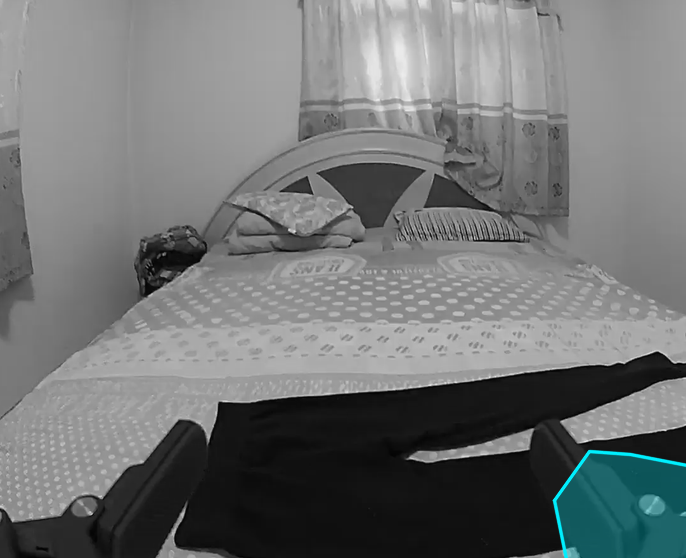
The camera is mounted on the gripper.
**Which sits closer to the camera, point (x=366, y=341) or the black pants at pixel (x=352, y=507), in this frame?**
the black pants at pixel (x=352, y=507)

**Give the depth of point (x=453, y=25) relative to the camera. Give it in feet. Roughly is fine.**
6 feet

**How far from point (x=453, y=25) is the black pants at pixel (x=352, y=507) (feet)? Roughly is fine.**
7 feet

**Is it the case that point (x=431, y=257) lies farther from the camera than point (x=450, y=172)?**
no

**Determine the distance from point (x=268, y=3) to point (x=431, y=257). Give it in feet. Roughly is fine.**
6 feet

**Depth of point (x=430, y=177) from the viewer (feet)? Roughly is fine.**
7 feet

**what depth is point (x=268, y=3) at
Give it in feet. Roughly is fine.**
6 feet

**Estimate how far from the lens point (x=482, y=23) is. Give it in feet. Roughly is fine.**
6 feet

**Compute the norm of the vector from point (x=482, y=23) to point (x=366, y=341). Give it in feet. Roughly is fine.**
7 feet

